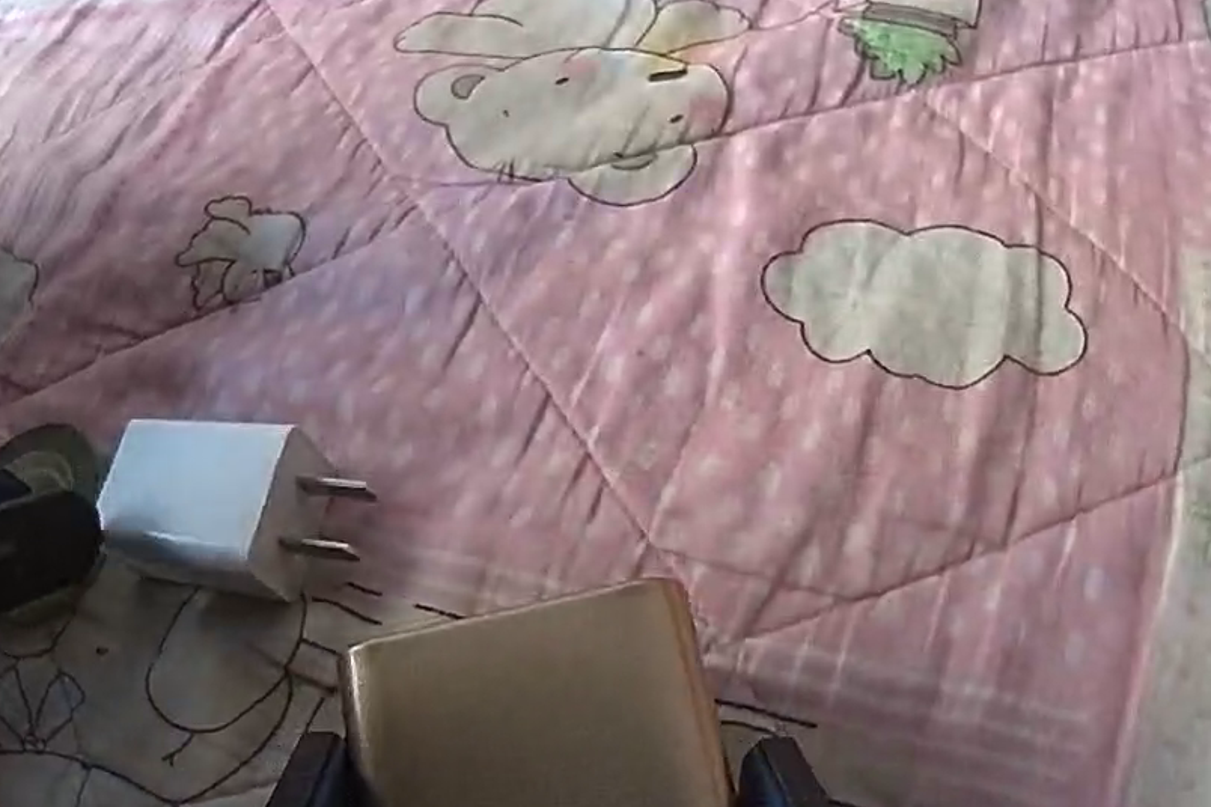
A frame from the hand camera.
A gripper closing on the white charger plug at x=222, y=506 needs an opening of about 1.3 in.
